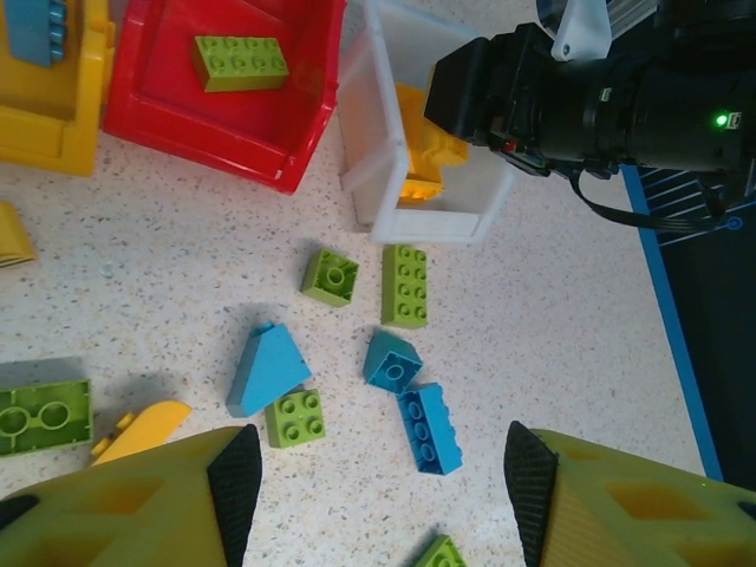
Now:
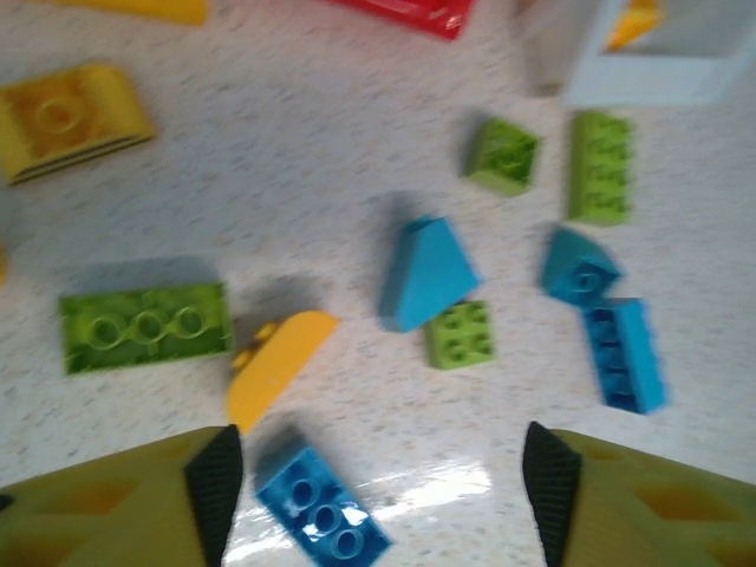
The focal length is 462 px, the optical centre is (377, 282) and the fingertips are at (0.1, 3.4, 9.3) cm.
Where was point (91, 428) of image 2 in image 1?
out of view
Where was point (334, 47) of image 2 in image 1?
[199, 191]
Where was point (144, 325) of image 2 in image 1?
[5, 421]
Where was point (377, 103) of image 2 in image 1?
[233, 234]
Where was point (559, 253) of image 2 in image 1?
[377, 350]
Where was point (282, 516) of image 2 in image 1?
out of view
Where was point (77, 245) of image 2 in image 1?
out of view
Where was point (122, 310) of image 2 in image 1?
out of view
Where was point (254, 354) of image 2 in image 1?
[113, 441]
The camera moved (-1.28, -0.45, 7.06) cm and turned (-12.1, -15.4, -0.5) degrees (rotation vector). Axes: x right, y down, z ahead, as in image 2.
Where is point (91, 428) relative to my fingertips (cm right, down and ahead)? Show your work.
Match in image 1: out of view, so can't triangulate
Depth ≈ 19.8 cm
Right of the camera ≈ -12.5 cm
Down from the camera ≈ 6.3 cm
From the fingertips = (right, down, depth) - fingertips = (-12.5, 6.3, 19.8) - (0.1, 3.4, 9.3) = (-12.6, 2.9, 10.5) cm
Between the fingers? no
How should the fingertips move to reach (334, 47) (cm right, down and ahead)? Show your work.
Match in image 1: (199, 191)
Lens distortion: small
Corrected for the turn = (199, 191) rotated by (12.1, 15.4, 0.5) degrees = (326, 92)
Parallax in y = 92 - 47 = 45 px
Pixels from centre = 92 - 282 = -190 px
Depth = (focal length · move down - pixels from centre · move ahead) / parallax = (462 · (-0.45) - (-190) · 7.06) / 45 = (-207.9 - (-1341.4)) / 45 = 1133.5 / 45 = 25.2 cm
Right of the camera = (x - centre x) · depth / focal length = (334 - 377) · 25.2 / 462 = -2.3 cm
Down from the camera = (y - centre y) · depth / focal length = (47 - 282) · 25.2 / 462 = -12.8 cm
From the fingertips = (right, down, depth) - fingertips = (-2.3, -12.8, 25.2) - (0.1, 3.4, 9.3) = (-2.4, -16.2, 15.9) cm
Between the fingers? no
